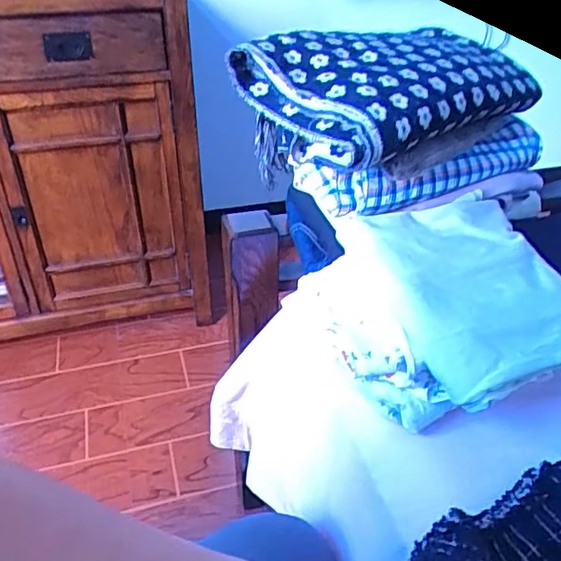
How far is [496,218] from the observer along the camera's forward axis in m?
0.597

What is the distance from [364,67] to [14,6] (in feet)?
3.149

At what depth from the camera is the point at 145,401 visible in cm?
134.9

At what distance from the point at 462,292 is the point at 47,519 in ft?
1.214

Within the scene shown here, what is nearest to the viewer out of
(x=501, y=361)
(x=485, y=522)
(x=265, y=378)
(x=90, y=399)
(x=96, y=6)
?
(x=485, y=522)

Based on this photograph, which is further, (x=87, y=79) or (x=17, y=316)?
(x=17, y=316)

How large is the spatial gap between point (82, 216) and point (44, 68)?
1.100 ft

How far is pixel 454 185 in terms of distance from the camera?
1.972 feet

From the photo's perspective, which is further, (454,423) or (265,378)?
(265,378)

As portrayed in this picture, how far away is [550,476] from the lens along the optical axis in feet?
1.517

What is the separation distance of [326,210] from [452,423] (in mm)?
251

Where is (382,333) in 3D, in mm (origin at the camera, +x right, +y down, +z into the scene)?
(92, 48, 501)

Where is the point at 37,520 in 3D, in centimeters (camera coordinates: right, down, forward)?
(-12.6, 12.5, 29.0)

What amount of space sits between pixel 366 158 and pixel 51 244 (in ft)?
3.436

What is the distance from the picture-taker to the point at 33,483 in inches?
11.92

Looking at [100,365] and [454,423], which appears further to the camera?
[100,365]

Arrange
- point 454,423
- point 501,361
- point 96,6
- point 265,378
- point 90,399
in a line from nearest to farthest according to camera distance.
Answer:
point 501,361 < point 454,423 < point 265,378 < point 96,6 < point 90,399

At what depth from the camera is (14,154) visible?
1232 millimetres

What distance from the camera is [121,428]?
50.31 inches

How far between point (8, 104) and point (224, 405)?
805mm

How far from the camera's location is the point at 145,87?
1.211 meters

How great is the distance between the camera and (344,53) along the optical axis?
1.873ft

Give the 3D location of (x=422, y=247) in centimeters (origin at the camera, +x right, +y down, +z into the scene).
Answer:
(13.6, -3.2, 53.4)
